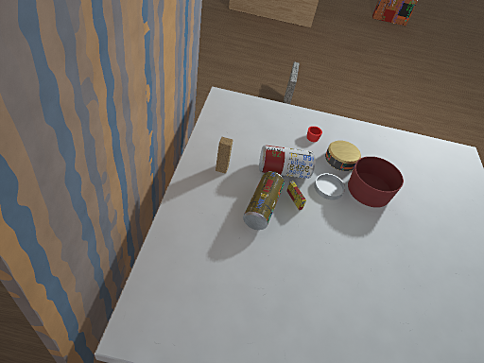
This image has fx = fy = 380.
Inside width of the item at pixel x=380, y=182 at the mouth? 11.0 centimeters
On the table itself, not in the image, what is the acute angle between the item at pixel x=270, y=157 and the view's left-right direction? 2 deg
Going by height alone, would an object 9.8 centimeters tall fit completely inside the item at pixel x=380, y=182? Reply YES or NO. NO
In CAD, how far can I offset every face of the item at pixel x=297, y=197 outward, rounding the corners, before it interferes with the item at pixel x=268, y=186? 1.3 centimeters
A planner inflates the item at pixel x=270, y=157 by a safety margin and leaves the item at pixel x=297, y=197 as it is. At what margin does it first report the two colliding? 2.5 centimeters
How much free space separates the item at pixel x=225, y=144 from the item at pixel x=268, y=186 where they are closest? 8.3 centimeters
